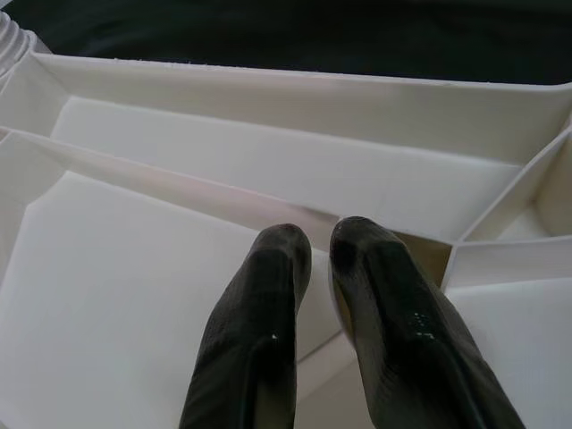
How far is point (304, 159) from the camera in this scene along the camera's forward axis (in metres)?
0.17

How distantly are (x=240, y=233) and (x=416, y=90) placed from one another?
0.09m

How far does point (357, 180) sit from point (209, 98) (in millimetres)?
98

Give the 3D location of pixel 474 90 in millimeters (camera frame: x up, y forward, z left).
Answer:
(45, 132, -68)

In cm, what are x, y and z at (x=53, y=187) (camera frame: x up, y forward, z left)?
(1.8, 23.3, 15.3)

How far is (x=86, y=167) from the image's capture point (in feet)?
0.72

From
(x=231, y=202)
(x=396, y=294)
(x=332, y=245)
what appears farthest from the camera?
(x=231, y=202)

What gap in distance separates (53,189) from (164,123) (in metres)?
0.09

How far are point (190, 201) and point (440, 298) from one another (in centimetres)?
13.5

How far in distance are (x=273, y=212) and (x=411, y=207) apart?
5.6 centimetres

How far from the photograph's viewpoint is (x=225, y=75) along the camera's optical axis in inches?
7.31

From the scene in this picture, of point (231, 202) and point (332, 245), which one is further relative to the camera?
point (231, 202)

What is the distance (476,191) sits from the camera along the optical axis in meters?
0.14

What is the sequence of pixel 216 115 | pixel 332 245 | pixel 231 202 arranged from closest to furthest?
pixel 332 245 < pixel 231 202 < pixel 216 115

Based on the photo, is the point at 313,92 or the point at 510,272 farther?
the point at 313,92

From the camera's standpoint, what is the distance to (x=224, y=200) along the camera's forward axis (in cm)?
16.3

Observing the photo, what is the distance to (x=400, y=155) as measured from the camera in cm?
15.8

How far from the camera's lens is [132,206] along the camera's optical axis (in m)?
0.20

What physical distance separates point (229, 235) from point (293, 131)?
6.1 centimetres

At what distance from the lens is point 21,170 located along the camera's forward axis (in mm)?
223

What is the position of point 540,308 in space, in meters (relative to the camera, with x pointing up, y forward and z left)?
(-0.026, 0.100, -0.070)

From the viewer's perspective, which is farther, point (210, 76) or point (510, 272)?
point (210, 76)

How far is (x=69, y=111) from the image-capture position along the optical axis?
25.2cm
